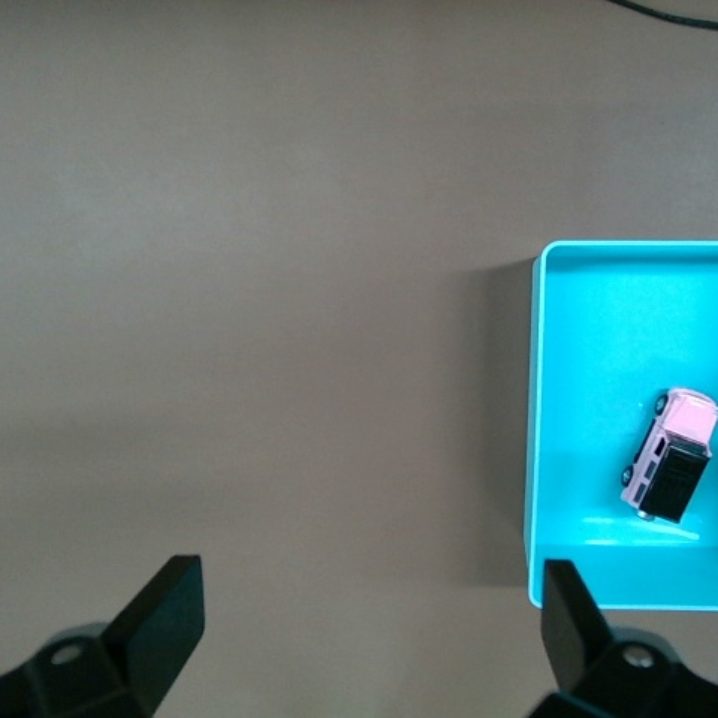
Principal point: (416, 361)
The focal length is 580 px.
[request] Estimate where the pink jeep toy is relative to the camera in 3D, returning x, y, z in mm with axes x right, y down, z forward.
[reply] (225, 109, 532)
